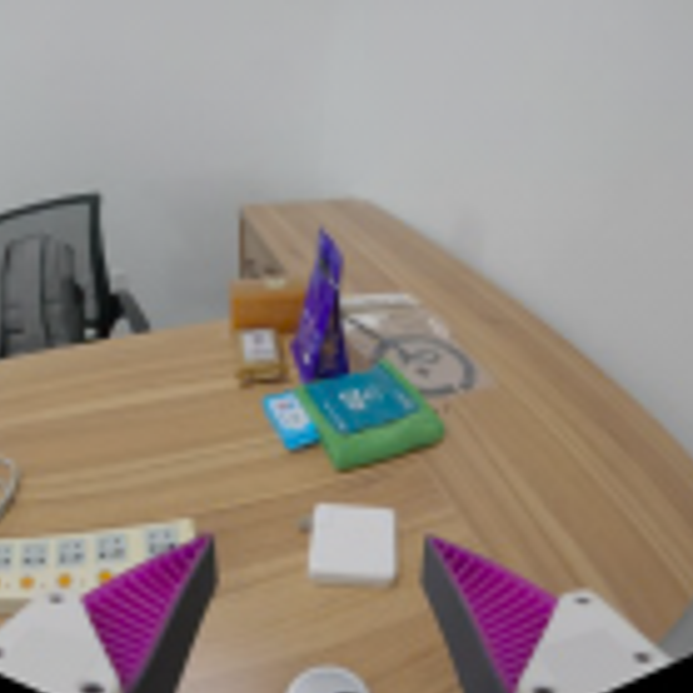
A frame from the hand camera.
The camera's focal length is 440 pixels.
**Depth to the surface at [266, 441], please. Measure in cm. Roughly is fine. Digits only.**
50

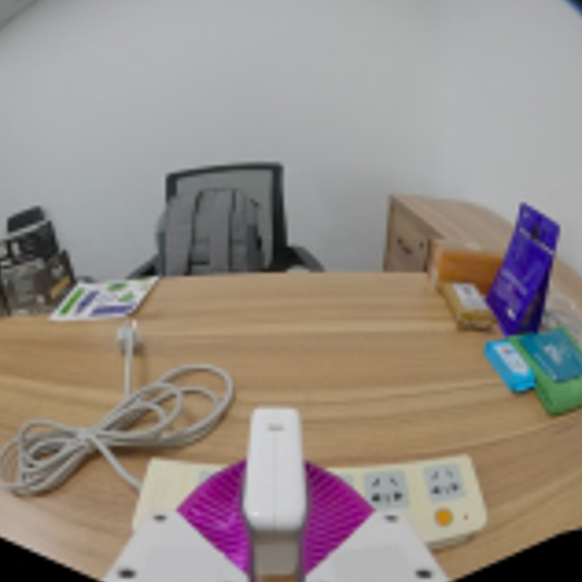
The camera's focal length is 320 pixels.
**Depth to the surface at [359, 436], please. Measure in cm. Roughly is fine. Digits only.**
28

